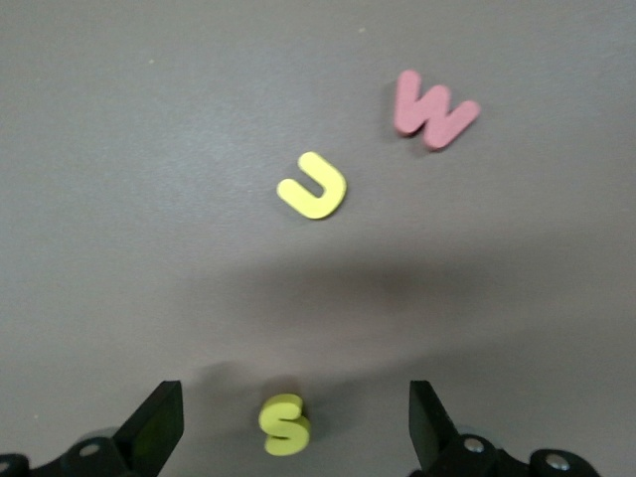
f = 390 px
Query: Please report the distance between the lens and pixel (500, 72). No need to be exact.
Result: 16 cm.
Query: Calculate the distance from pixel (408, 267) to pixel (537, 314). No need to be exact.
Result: 6 cm.
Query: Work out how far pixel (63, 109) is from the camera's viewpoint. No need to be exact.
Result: 16 cm.
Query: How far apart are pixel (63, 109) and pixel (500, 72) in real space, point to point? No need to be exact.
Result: 19 cm.
